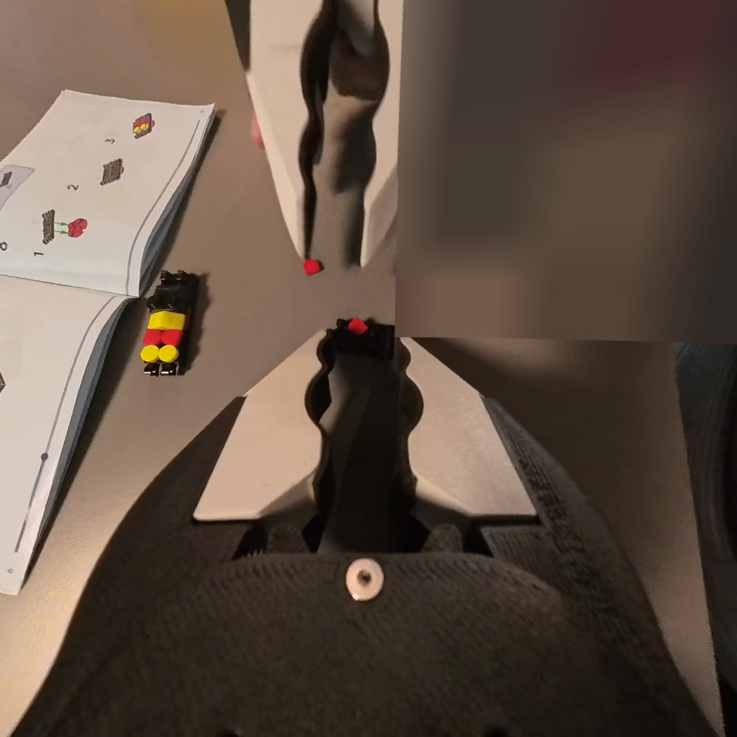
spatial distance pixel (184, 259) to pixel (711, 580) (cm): 36.2
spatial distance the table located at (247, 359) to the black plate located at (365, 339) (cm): 5.9
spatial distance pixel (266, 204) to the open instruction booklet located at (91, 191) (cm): 9.4
